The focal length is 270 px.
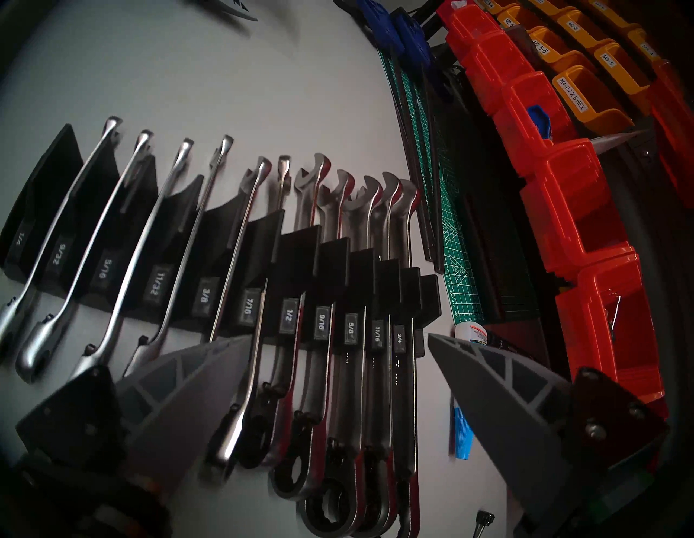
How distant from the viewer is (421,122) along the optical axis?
1.169 feet

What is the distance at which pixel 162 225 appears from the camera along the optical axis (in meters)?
0.10

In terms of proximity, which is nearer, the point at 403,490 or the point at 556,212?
the point at 403,490

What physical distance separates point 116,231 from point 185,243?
0.03 meters

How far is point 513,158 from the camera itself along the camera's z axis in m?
0.24

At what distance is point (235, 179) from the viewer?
15.3 centimetres

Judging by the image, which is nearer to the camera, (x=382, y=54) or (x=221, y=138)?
(x=221, y=138)

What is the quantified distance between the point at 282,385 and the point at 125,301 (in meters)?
0.07

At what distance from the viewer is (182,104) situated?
0.15 m

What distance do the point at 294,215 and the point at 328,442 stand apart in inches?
5.17

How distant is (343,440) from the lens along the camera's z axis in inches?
4.80

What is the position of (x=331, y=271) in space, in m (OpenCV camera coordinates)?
(-0.005, 0.002, 0.128)

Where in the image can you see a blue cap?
(462,432)

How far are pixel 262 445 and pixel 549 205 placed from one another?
0.26 metres

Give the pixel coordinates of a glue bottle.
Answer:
[471, 332]

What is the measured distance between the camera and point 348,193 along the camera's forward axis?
0.575 ft

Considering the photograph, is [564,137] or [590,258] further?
[564,137]

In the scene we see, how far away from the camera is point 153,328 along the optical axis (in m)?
0.10

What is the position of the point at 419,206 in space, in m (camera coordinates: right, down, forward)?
(0.078, -0.061, 0.262)
